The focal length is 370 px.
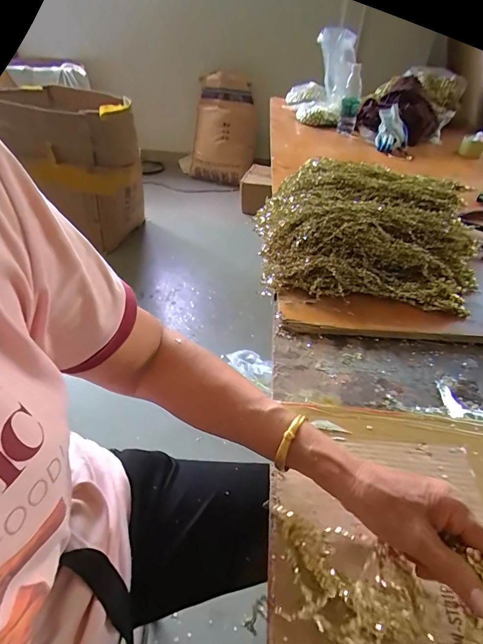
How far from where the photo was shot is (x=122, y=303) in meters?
0.296

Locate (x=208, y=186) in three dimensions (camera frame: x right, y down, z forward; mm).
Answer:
(-207, -846, 2289)

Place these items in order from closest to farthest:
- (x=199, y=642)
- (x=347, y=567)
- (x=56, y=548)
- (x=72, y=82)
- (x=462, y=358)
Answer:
(x=56, y=548) < (x=347, y=567) < (x=462, y=358) < (x=199, y=642) < (x=72, y=82)

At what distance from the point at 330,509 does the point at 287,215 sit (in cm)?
43.8

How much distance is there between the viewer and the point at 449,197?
2.014 feet

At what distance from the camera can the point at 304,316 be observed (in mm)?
551

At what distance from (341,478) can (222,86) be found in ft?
6.916

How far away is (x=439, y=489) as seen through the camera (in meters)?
0.268

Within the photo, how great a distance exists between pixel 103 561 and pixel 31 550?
104 millimetres

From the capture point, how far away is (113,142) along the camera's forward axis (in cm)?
145.2

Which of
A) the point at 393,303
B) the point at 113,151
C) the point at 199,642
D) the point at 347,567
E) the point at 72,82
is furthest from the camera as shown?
the point at 72,82

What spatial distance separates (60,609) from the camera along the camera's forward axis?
26.3 cm

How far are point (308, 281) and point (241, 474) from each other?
31.2 centimetres

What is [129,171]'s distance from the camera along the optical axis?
1.571 meters

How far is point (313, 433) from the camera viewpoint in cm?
30.9

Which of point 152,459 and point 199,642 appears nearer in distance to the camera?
point 152,459

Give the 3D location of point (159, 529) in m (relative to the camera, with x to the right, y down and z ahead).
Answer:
(-0.087, 0.221, 0.390)

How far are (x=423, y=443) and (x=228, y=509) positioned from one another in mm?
233

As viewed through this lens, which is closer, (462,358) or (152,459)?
(152,459)

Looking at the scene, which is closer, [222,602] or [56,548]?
[56,548]

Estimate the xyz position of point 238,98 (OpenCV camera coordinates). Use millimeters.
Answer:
(-14, -1185, 1941)

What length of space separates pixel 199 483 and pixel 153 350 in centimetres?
18.7

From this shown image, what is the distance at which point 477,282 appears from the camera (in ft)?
2.085
